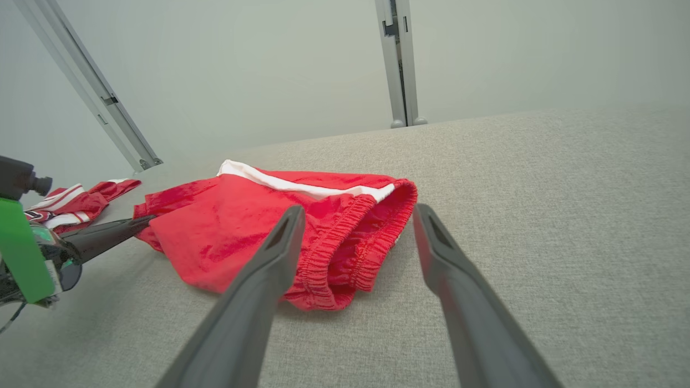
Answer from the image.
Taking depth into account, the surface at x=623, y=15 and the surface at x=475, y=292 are 87.2 centimetres apart.
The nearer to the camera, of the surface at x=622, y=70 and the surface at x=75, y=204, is the surface at x=75, y=204.
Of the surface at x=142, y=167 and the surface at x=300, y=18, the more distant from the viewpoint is the surface at x=142, y=167.
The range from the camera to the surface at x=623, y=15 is 55.7 centimetres.
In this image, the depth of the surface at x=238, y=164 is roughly 36.0 centimetres.
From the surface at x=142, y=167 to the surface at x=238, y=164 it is 91.6 centimetres.
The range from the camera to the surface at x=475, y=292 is 6.9 centimetres.
